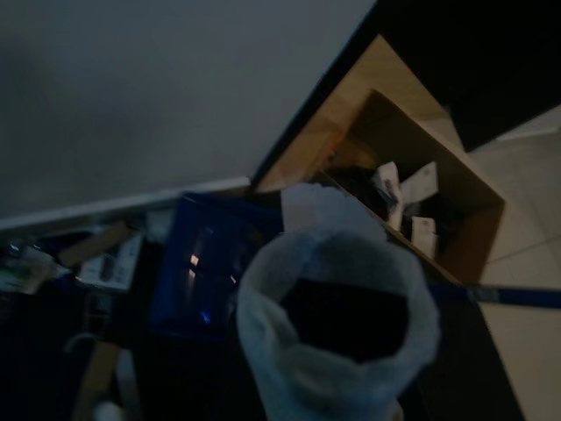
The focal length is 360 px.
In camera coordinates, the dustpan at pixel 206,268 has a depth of 24.8 in.
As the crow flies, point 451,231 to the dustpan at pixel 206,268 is 24.0 in.
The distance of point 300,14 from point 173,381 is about 23.6 in.
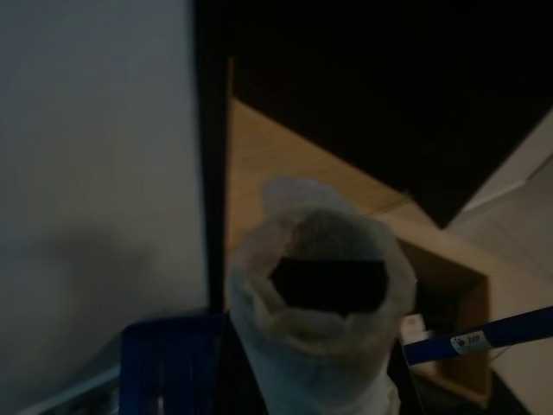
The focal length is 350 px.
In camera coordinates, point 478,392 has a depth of 24.6 in.
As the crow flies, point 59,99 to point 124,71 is 1.9 in.
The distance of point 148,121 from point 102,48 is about 2.7 in.
